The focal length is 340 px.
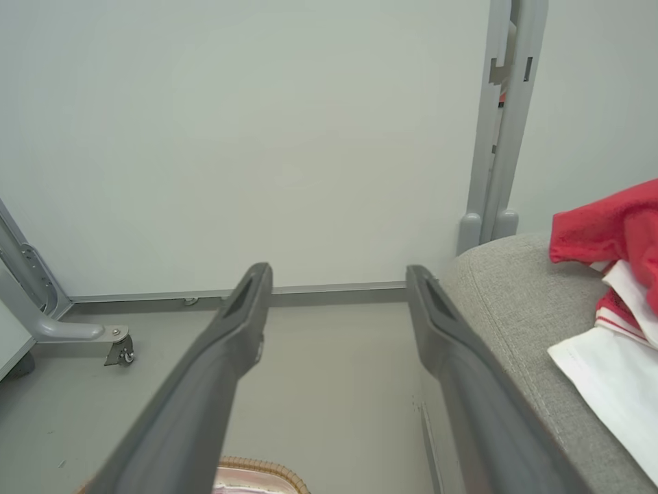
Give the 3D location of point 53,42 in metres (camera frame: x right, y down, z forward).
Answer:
(-0.438, -0.326, 0.510)

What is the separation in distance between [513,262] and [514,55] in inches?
14.24

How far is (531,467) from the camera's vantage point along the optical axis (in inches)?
2.08

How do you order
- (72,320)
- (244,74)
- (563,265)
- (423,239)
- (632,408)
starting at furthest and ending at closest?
(72,320), (423,239), (244,74), (563,265), (632,408)

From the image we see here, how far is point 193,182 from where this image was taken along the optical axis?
0.635 metres

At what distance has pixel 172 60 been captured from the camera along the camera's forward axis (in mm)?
523

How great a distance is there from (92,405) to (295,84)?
0.710 meters

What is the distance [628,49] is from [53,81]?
918 millimetres

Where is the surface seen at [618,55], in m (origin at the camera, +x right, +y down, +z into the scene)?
(0.440, -0.291, 0.493)

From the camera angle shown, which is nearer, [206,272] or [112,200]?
[112,200]

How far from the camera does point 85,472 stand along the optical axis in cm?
53.7

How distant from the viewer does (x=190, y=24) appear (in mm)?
495

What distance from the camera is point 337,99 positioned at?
0.547 metres

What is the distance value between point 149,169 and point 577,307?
67.4 cm

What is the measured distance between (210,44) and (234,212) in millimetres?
290

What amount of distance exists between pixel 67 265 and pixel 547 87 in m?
1.023

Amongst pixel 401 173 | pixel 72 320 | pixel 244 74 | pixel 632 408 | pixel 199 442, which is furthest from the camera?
pixel 72 320

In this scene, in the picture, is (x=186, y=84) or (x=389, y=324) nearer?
(x=186, y=84)

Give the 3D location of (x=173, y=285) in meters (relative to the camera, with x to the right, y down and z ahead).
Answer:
(-0.361, 0.089, 0.776)

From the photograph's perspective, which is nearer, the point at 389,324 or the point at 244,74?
the point at 244,74

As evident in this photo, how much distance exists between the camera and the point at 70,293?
2.641ft

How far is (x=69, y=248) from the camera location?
734mm

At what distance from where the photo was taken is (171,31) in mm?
501
